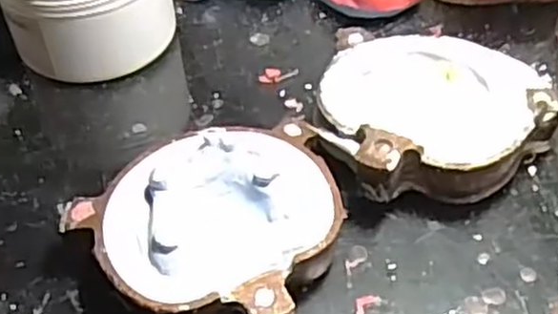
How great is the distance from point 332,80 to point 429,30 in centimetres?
10.4

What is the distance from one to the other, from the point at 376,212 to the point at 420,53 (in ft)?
0.294

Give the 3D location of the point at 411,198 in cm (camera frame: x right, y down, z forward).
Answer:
(6.2, 2.0, 34.5)

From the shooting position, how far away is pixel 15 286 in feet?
1.051

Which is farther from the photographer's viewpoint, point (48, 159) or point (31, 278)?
point (48, 159)

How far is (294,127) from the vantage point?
34.3 cm

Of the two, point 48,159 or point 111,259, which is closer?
point 111,259

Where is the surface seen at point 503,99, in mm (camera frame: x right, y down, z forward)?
(107, -27, 345)

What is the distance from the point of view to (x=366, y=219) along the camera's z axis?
0.340 m

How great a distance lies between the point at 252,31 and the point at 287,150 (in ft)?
0.419

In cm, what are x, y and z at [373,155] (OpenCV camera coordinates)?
(4.1, -0.1, 31.6)

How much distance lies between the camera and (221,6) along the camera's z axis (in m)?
0.453

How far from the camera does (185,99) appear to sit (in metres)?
0.396

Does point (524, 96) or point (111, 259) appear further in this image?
point (524, 96)

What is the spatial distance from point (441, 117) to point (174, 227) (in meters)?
0.130

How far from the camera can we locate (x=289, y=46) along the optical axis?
1.397 feet

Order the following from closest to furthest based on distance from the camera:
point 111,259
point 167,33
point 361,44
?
point 111,259, point 361,44, point 167,33

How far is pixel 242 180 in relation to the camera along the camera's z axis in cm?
32.0

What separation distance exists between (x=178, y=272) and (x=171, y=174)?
46mm

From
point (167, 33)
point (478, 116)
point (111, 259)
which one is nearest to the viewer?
point (111, 259)

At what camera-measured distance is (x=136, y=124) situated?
1.259 feet

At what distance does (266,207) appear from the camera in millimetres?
313
